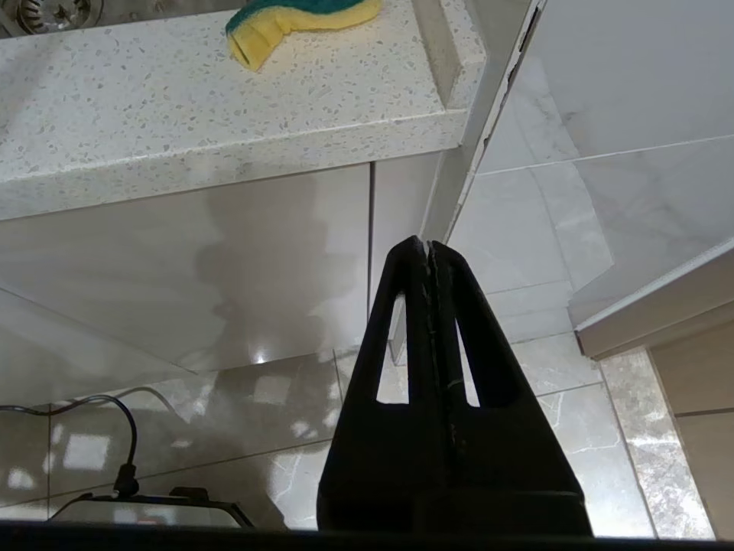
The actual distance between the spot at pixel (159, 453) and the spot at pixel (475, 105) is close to 0.833 m.
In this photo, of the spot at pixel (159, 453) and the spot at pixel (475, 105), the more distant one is the spot at pixel (159, 453).
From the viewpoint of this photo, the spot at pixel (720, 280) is 0.579 m away.
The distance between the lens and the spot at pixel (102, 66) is 0.285 m.
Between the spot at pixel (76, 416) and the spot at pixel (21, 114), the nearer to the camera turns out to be the spot at pixel (21, 114).
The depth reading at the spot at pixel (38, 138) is 0.269 m.
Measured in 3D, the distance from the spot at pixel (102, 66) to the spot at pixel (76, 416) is 0.802 m.
